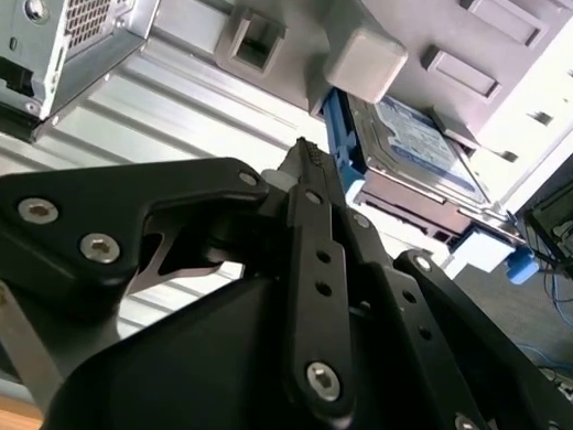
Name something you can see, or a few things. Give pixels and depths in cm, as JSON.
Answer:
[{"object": "grey holder", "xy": [365, 52], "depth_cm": 18.4}, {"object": "disk", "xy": [417, 148], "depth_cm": 25.9}]

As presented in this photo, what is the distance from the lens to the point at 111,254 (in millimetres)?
73

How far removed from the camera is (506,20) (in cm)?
29.3

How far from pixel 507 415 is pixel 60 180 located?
0.097 m

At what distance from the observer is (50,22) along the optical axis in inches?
6.11

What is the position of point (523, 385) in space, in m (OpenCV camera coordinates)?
(0.046, 0.033, 0.087)

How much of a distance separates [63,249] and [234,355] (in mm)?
32

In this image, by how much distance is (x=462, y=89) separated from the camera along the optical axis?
0.319 meters

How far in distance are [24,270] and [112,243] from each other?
14 mm

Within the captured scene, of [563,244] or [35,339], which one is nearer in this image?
[35,339]

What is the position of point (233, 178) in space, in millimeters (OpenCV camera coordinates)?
(-14, -9, 111)

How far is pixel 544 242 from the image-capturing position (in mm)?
1162

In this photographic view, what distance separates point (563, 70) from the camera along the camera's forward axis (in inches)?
12.88

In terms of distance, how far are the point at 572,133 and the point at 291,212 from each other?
13.58 inches

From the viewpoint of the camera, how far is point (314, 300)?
0.080 meters

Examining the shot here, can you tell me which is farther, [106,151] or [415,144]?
[106,151]

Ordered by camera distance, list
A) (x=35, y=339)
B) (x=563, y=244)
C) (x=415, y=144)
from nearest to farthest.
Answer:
1. (x=35, y=339)
2. (x=415, y=144)
3. (x=563, y=244)

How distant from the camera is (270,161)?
0.375 m
